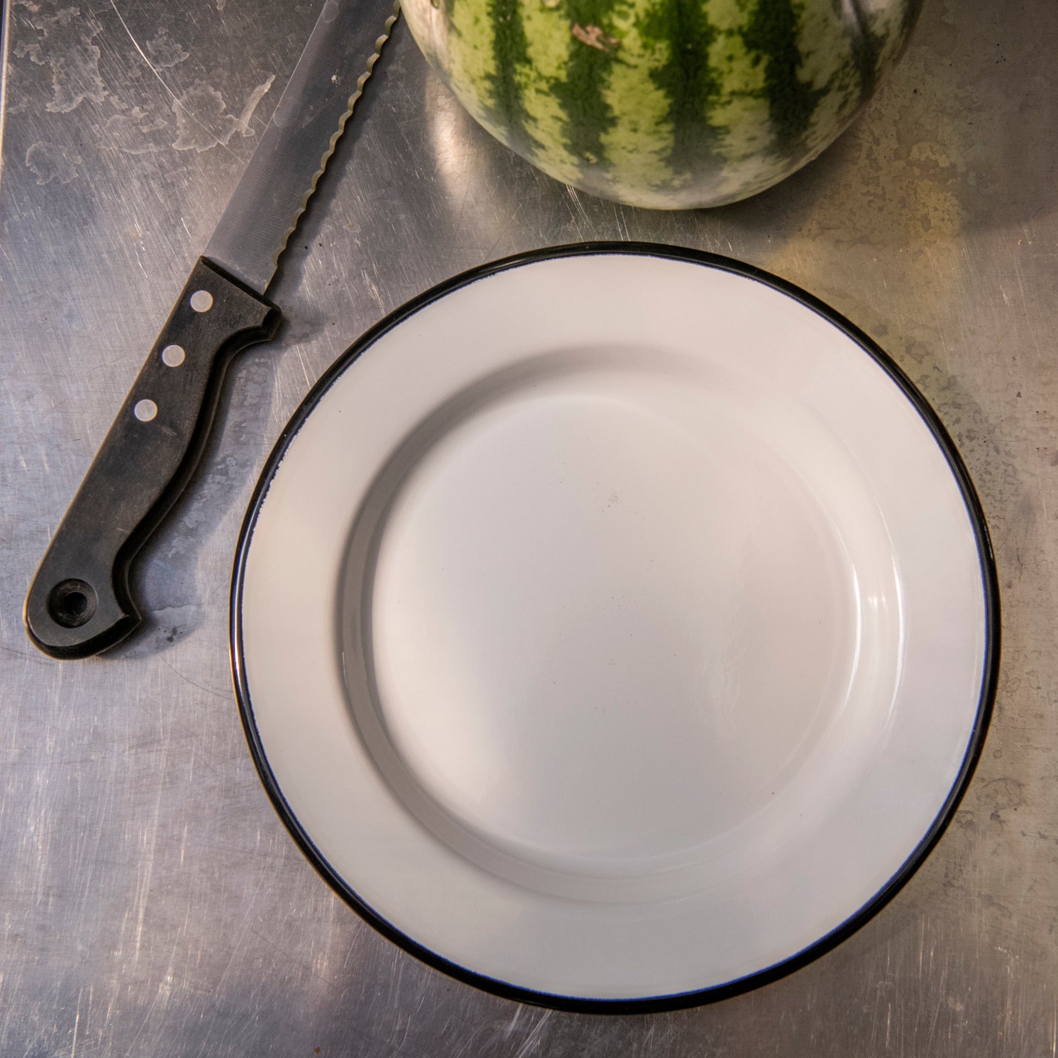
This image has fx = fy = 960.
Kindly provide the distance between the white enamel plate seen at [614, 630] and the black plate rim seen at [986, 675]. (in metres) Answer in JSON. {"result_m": 0.115}
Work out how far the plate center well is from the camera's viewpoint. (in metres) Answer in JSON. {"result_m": 0.325}
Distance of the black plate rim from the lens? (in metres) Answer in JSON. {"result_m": 0.288}
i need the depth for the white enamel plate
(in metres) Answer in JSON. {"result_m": 0.325}
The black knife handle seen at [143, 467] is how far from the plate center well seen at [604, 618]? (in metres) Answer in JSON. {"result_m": 0.166}
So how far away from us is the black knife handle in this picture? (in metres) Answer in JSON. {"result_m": 0.327}
